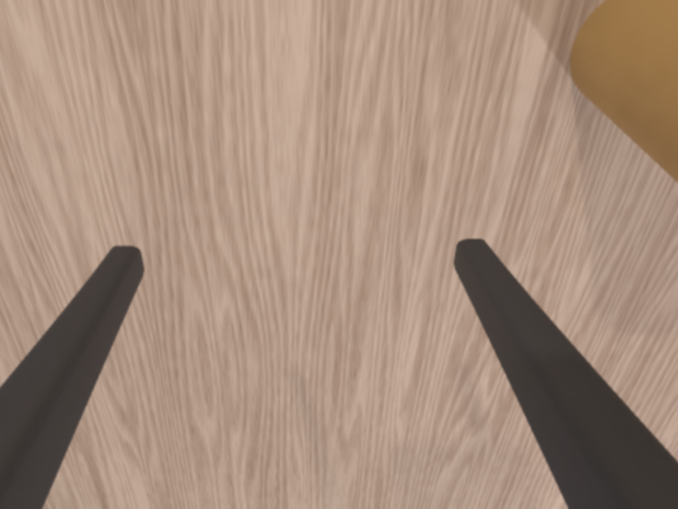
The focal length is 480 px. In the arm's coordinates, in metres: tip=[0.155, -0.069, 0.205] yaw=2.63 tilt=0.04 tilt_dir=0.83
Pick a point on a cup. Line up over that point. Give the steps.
Cup: at (655, 75)
Spot straight below the gripper: (299, 104)
Offset right in the picture ≈ 0.112 m
Offset up in the picture ≈ 0.030 m
Picture right, in the arm's axes = (cos(yaw), sin(yaw)) = (cos(2.63), sin(2.63)) = (-0.872, 0.490)
Picture up, in the arm's axes = (-sin(yaw), cos(yaw)) = (-0.490, -0.872)
Move = offset right · picture right + offset up · picture up = 0.112 · (-0.872, 0.490) + 0.030 · (-0.490, -0.872) = (-0.112, 0.029) m
Target = tip + move = (0.155, -0.069) + (-0.112, 0.029) = (0.043, -0.040) m
Length of the move = √((-0.112)² + 0.029²) = 0.116 m
Lined up already (within 0.02 m)? 0.116 ≥ 0.02, so no
